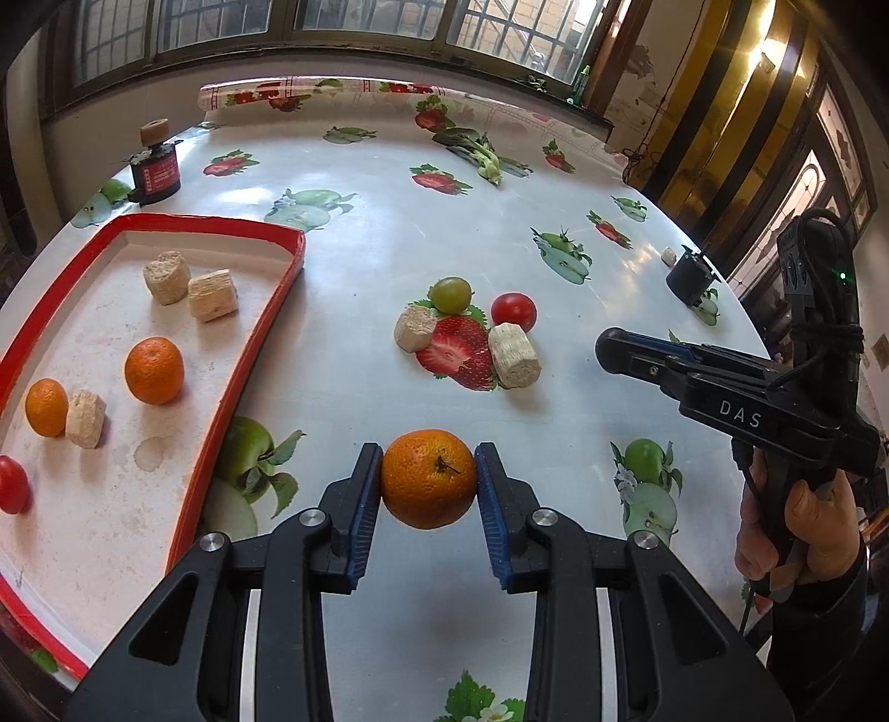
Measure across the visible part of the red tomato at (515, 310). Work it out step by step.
Actual span ≈ 3.2 cm
Opposite edges: (492, 305), (536, 316)
Apparent span = sqrt((536 - 492)^2 + (316 - 305)^2) = 45 px
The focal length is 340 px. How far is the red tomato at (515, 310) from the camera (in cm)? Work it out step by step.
Distance = focal length * actual span / apparent span = 340 * 3.2 / 45 = 24.2 cm
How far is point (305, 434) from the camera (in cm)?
16.6
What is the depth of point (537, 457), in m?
0.189
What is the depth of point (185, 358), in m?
0.168
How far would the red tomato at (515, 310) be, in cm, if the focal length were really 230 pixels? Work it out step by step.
Distance = focal length * actual span / apparent span = 230 * 3.2 / 45 = 16.4 cm
